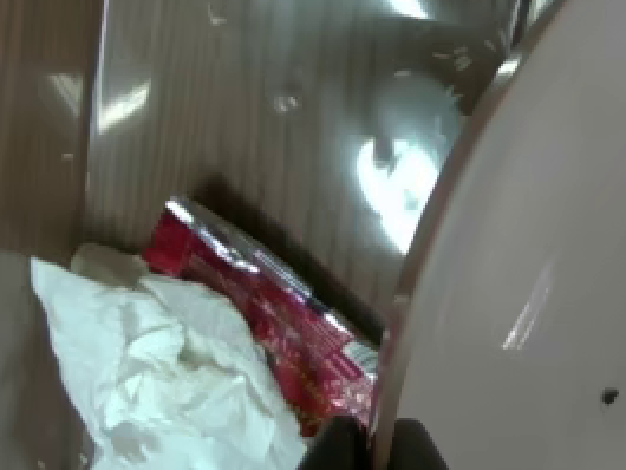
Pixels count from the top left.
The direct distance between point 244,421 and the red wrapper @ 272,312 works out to 0.044 metres.
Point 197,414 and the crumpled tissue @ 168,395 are 0.014 metres apart.
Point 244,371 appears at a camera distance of 0.289 metres.
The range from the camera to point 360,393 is 0.316 metres.
